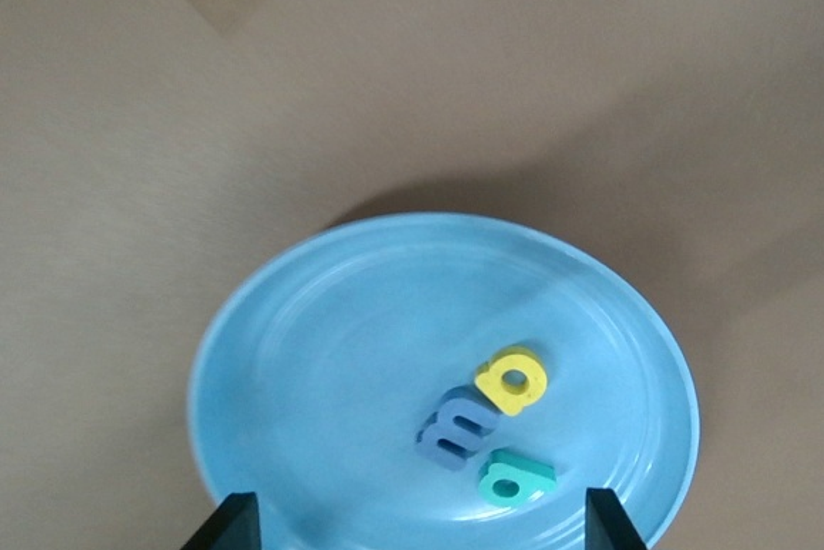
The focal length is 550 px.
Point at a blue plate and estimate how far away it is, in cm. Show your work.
Location: (313, 358)
Endpoints: (188, 419), (699, 419)
Span in pixels = 699 - 188 = 511 px
Real span ≈ 19.3 cm
Distance from the camera = focal length · real span / span in pixels = 550 · 19.3 / 511 = 20.8 cm
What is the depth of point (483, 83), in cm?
18.3
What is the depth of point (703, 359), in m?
0.222
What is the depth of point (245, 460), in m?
0.233
